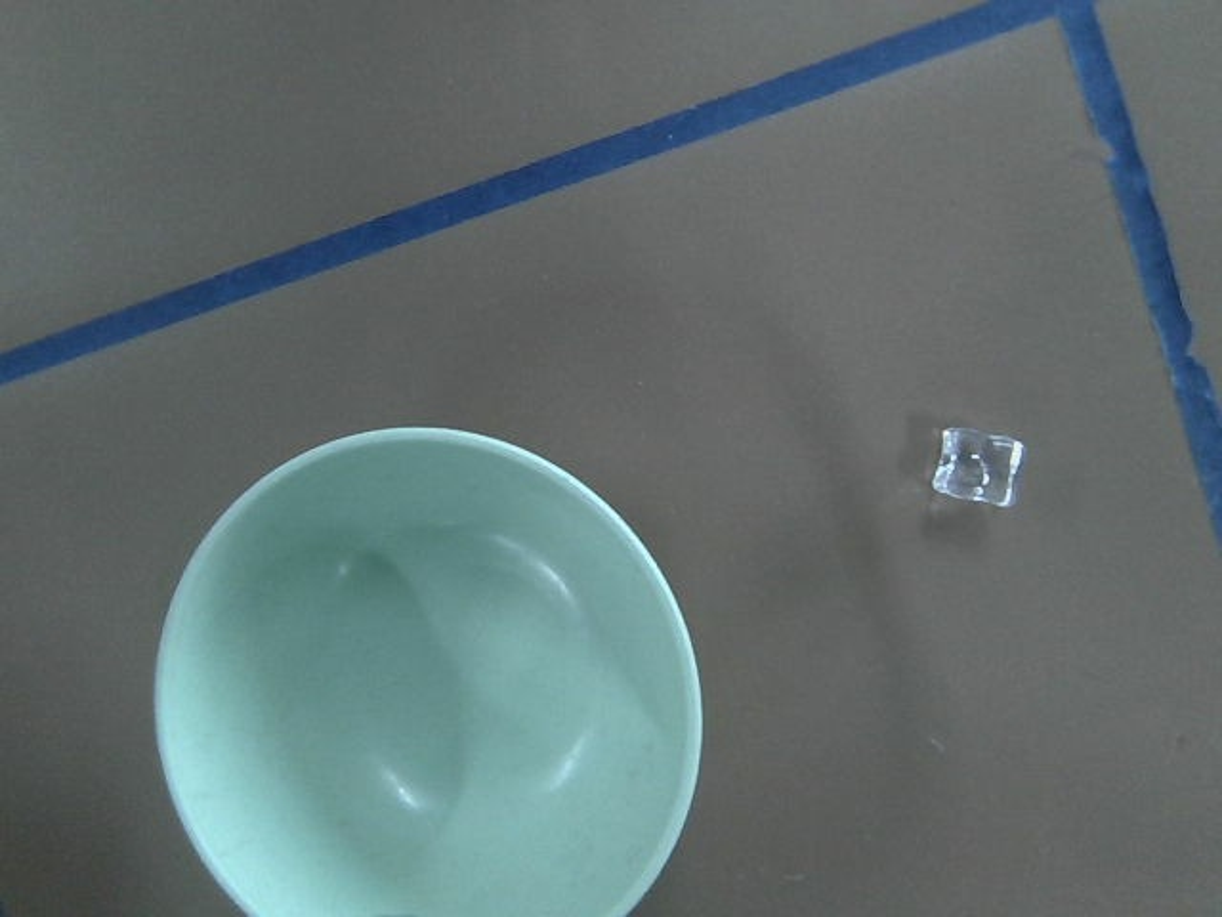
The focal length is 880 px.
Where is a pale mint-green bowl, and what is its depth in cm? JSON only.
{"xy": [430, 688], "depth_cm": 26.1}
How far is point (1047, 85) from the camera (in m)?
0.241
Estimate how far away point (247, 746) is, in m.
0.239
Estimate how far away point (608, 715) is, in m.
0.254
